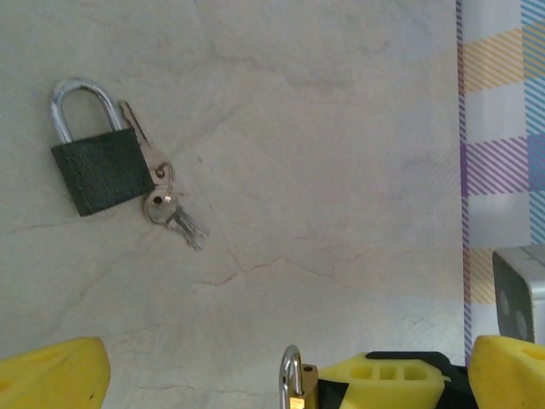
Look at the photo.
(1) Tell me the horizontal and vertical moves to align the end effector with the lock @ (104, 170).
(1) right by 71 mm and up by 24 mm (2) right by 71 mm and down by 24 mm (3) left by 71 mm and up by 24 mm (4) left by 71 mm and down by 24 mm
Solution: 3
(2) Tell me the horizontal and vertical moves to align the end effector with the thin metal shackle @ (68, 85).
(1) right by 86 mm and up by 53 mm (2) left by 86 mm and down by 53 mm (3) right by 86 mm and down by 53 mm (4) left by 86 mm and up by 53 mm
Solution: 4
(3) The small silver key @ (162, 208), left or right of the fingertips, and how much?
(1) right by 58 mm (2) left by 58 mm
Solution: 2
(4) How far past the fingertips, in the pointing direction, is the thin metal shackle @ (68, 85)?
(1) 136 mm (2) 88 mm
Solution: 2
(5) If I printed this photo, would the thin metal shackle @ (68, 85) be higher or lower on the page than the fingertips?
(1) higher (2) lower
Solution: 1
